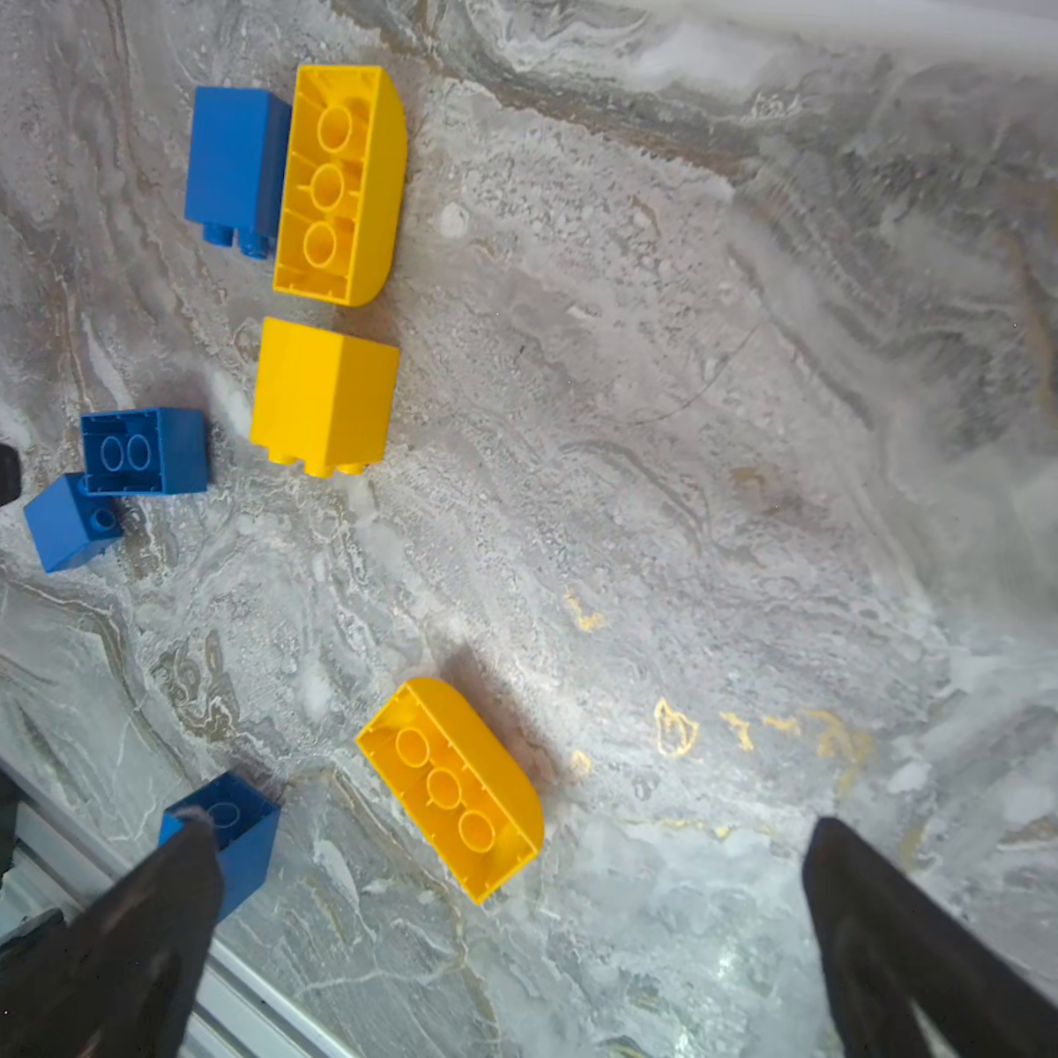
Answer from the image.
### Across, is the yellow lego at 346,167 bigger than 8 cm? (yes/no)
No

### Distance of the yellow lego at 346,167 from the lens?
18.8 cm

